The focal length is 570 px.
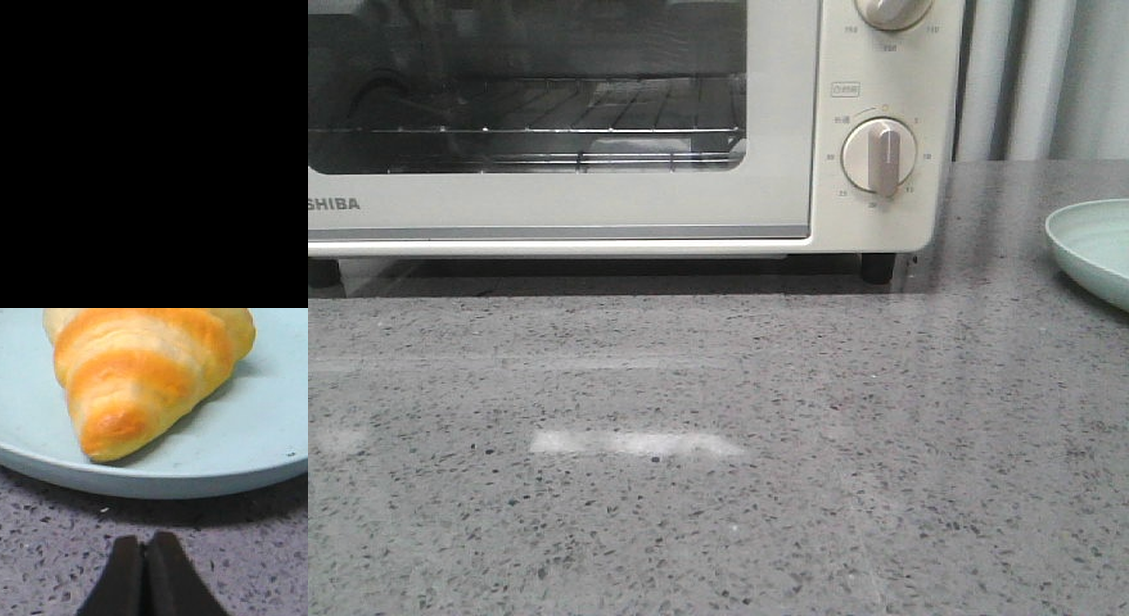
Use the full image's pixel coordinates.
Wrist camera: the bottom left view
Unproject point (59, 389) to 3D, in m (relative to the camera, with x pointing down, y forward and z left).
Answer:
(-0.029, 0.228, 0.038)

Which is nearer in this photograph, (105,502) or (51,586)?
(51,586)

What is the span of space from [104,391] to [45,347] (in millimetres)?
77

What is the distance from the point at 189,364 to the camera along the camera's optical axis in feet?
0.661

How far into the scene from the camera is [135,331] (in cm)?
19.6

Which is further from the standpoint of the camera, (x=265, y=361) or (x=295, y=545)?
(x=265, y=361)

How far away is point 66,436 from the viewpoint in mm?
208

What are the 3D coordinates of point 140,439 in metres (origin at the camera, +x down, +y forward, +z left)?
(-0.008, 0.193, 0.005)

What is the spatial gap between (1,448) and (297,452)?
0.104m

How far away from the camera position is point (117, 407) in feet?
0.609

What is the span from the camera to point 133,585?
9.3cm

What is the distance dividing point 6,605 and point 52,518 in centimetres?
3.3

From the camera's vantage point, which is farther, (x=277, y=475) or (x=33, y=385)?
(x=33, y=385)

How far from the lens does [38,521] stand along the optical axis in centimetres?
17.9

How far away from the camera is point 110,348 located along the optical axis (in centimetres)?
19.3

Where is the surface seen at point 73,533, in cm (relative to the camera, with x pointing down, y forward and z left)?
(2.2, 17.7, 2.5)

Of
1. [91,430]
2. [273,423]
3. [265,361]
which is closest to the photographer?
[91,430]

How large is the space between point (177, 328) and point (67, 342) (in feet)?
0.132

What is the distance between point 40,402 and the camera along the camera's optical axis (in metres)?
0.221

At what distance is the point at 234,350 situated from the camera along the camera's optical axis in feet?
0.727

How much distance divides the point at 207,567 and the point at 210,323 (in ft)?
0.291

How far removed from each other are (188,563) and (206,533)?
0.080 m

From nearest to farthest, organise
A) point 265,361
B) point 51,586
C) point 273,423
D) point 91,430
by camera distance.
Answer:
point 51,586, point 91,430, point 273,423, point 265,361
